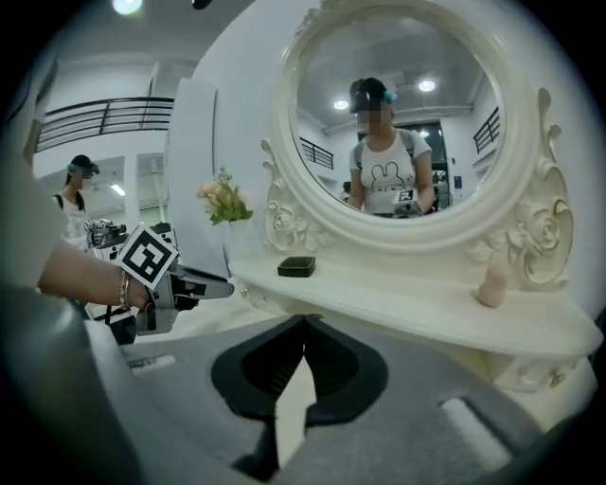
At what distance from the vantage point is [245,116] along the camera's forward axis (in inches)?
16.27

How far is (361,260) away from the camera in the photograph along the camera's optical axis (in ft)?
0.844

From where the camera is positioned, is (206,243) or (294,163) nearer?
(294,163)

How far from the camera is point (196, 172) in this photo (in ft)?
2.027

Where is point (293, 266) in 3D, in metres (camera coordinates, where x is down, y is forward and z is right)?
(0.045, 0.264, -0.021)

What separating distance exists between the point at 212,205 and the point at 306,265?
12.49 inches

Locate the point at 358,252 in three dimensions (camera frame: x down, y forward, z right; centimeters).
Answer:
(1.8, 25.8, 10.1)

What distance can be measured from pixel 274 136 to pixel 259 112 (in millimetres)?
186

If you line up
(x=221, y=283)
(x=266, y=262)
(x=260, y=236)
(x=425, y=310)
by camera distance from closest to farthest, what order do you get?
(x=425, y=310)
(x=221, y=283)
(x=266, y=262)
(x=260, y=236)

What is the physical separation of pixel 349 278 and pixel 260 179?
0.391 meters

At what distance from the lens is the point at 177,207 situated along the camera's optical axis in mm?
570

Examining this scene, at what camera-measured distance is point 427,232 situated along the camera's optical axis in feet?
0.545

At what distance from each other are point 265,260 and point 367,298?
0.877 feet

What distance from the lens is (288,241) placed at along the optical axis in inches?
14.51

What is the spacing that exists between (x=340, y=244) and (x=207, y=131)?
0.976 m

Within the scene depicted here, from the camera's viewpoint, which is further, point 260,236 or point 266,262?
point 260,236

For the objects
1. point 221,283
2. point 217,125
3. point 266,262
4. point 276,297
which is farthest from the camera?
point 217,125

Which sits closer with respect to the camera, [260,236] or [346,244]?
[346,244]

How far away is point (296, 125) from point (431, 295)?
1.467ft

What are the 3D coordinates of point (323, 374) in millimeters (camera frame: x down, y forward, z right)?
(88, 75, 13)

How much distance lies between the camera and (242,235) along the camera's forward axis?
1.416 feet

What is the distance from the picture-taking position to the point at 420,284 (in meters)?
0.179

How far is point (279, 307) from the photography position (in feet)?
0.887
